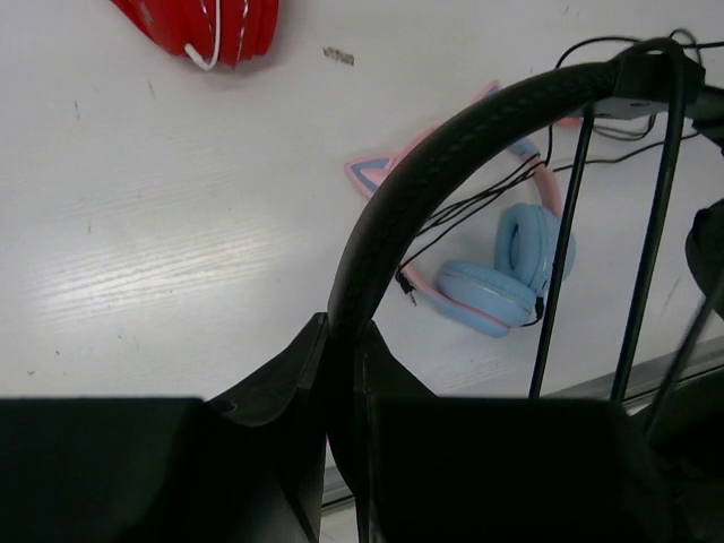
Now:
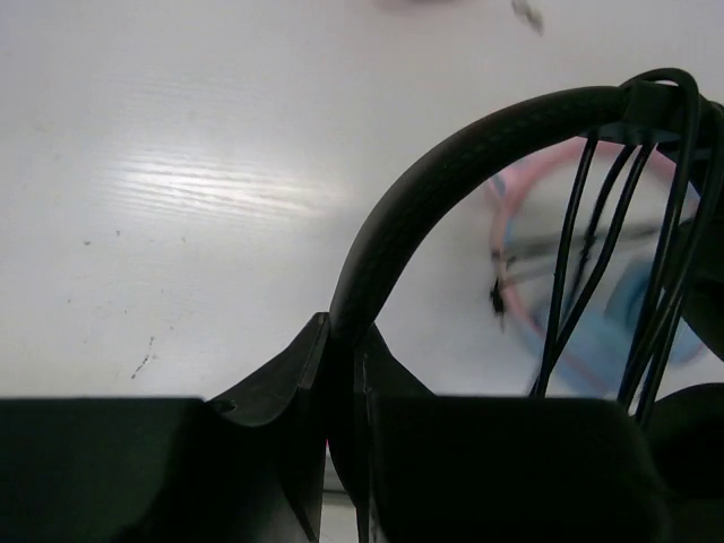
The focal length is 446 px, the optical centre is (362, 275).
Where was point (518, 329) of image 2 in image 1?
[426, 298]
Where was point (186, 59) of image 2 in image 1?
[66, 184]
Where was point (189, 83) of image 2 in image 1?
[76, 203]
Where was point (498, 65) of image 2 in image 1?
[330, 101]
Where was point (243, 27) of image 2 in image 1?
[107, 141]
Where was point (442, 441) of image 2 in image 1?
on the gripper
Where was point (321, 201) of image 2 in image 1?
[228, 260]
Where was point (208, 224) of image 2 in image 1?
[137, 315]
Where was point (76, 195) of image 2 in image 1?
[6, 335]
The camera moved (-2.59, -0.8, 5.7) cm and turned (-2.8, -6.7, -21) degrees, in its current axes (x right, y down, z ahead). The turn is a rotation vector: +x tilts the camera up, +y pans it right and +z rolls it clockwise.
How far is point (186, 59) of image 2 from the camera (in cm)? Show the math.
Same point in image 1: (66, 184)
Lens distortion: small
With the camera's turn undone = (66, 184) rotated by (2.8, 6.7, 21) degrees = (183, 81)
Disparity in y = 81 - 59 = 22 px
Pixels from centre = 81 - 275 = -194 px
Depth = (focal length * move down - pixels from centre * move ahead) / disparity = (446 * (-0.8) - (-194) * 5.7) / 22 = (-356.8 - (-1105.8)) / 22 = 749 / 22 = 34.0 cm
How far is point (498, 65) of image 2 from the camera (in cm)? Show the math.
Same point in image 1: (330, 101)
Lens distortion: small
With the camera's turn undone = (330, 101) rotated by (2.8, 6.7, 21) degrees = (451, 84)
Disparity in x = 451 - 498 = -47 px
Pixels from centre = 451 - 362 = 89 px
Depth = (focal length * move right - pixels from centre * move ahead) / disparity = (446 * (-2.59) - 89 * 5.7) / (-47) = (-1155.14 - 507.3) / (-47) = -1662.44 / (-47) = 35.4 cm
